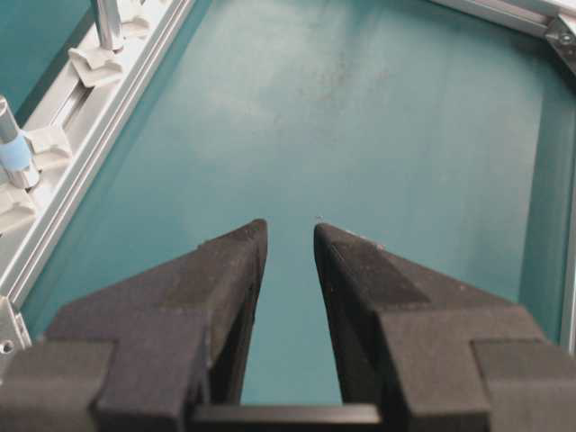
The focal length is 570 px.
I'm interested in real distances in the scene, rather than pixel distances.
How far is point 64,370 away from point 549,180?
0.303m

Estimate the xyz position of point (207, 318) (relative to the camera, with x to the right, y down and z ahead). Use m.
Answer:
(-0.010, 0.015, 0.079)

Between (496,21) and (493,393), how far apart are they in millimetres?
347

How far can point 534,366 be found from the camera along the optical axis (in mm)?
69

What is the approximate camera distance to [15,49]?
30.5cm

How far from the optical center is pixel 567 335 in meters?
0.264

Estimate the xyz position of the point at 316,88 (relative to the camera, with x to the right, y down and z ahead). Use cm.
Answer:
(2.2, -6.9, 32.0)

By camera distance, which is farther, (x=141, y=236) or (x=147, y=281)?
(x=141, y=236)

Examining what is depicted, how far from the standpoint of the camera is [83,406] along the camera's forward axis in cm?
6.4

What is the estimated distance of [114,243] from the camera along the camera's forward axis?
0.264 meters

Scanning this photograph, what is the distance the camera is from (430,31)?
352mm

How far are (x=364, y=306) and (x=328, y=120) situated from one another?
0.233 metres

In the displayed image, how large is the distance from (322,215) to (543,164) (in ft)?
0.436

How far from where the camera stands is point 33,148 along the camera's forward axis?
24.5 centimetres

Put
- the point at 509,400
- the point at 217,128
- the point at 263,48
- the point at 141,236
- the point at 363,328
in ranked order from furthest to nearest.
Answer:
the point at 263,48, the point at 217,128, the point at 141,236, the point at 363,328, the point at 509,400

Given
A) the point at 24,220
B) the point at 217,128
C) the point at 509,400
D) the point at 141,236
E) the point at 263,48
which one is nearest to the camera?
the point at 509,400

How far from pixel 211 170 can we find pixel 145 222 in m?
0.043

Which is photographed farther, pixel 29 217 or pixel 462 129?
pixel 462 129

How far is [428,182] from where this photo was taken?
303mm

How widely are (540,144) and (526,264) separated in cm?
7.8

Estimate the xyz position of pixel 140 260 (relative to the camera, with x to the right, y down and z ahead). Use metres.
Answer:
(-0.063, 0.022, 0.262)

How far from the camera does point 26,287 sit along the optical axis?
242mm

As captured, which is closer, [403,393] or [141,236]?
[403,393]
